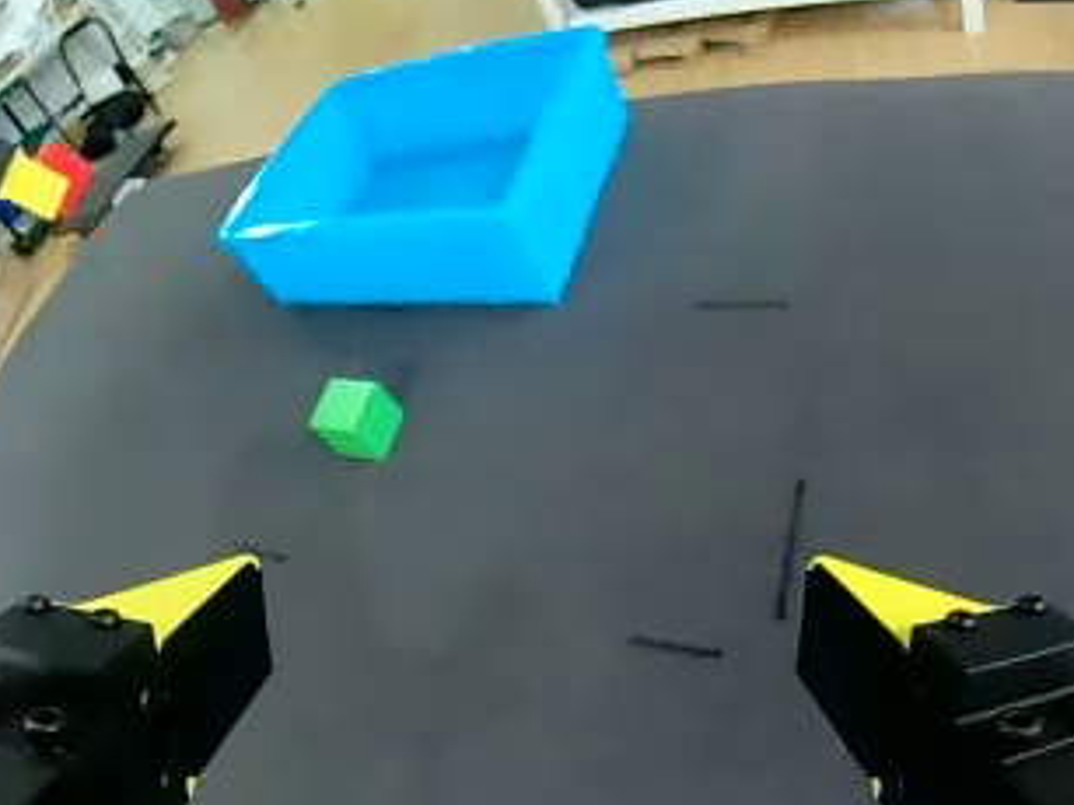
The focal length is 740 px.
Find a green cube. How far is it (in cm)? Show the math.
Position in the image: (358, 418)
Endpoints: (309, 420), (404, 420)
Apparent size = 404 - 309 = 95 px
Physical size: about 4.9 cm
Depth = focal length * physical size / apparent size = 740 * 4.9 / 95 = 38.2 cm
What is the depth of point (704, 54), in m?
1.838
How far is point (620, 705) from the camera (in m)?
0.246
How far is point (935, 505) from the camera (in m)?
0.248
